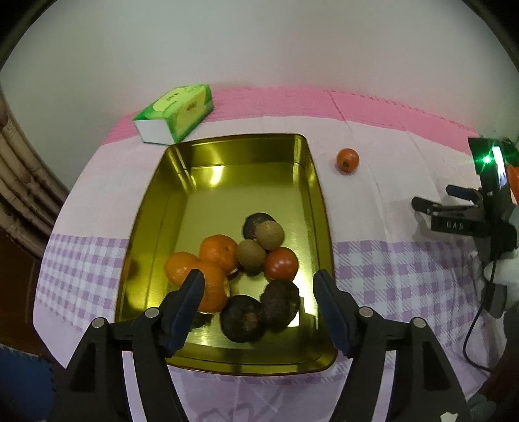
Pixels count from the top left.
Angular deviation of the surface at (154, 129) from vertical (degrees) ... 2°
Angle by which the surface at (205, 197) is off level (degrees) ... 1°
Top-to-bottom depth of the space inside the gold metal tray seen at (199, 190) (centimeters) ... 4.3 centimetres
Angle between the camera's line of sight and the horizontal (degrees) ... 56°
